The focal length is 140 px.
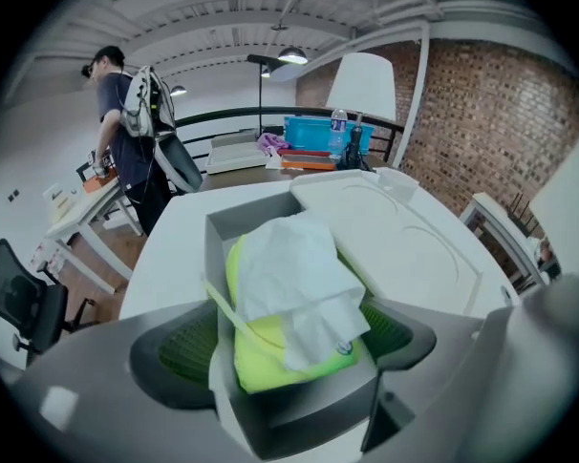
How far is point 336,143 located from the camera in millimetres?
523

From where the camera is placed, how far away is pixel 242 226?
20.7 centimetres

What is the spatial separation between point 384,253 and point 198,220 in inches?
12.00

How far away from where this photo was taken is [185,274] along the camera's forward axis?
0.178m

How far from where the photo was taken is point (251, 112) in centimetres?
112.2

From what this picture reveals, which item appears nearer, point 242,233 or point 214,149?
point 242,233

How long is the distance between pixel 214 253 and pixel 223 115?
152.5cm

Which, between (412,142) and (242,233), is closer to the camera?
(242,233)

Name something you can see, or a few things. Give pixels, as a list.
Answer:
- crumpled white tissue (297,269)
- yellow-green pack (264,354)
- person (120,92)

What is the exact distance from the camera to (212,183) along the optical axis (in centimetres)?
38.0

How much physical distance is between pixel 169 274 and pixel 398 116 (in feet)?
8.891

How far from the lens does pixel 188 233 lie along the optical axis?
233 mm

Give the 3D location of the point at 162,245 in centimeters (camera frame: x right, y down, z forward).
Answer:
(-22.6, 2.6, 21.1)

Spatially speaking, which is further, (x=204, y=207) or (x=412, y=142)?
(x=412, y=142)

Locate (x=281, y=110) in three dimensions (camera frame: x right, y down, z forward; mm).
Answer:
(-80, -1133, 1111)

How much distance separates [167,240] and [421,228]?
39.0 cm

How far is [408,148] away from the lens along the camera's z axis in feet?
4.728

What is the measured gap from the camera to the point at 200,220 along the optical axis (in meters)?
0.259
